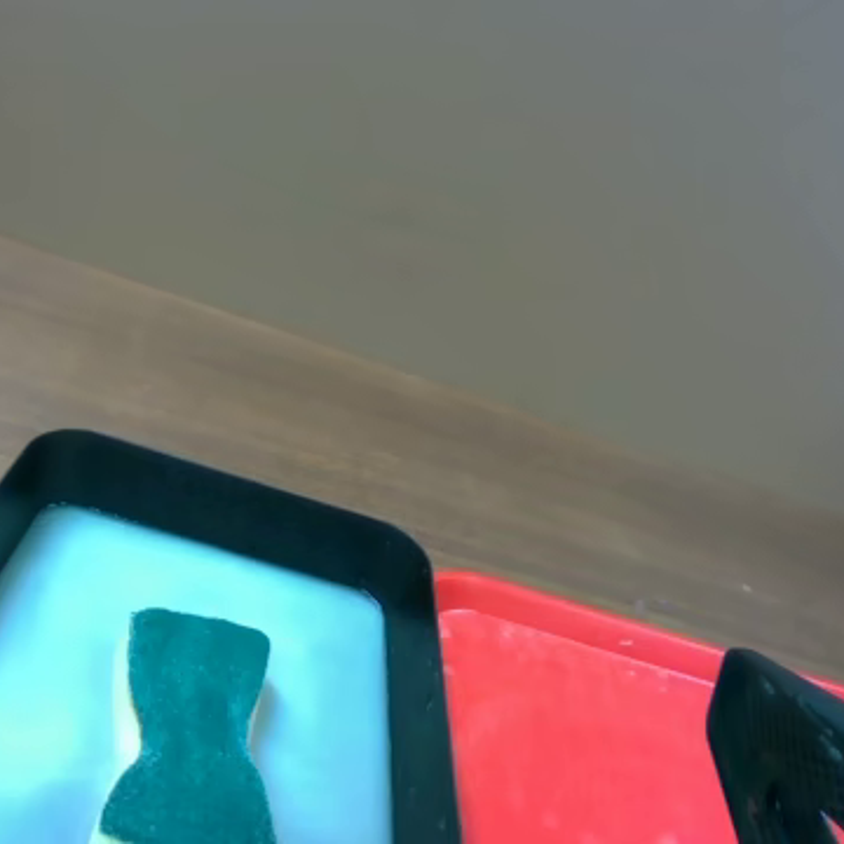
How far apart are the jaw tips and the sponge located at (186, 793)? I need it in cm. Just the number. 16.2
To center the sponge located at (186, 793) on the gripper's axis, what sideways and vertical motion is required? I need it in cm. 4.3 to the left, 13.0 down
